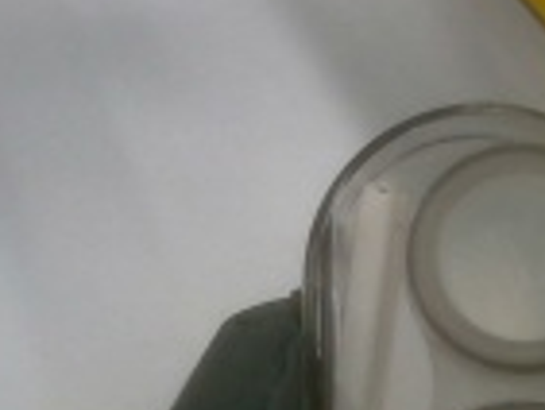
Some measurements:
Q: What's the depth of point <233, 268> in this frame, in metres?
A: Estimated at 0.258 m.
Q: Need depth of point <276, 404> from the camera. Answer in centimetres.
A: Roughly 7.6 cm.
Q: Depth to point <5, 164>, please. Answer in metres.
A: About 0.287 m.
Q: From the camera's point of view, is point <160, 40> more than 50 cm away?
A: nope
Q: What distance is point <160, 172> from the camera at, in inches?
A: It's 11.2 in away.
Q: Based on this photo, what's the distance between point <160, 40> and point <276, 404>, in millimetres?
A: roughly 261 mm
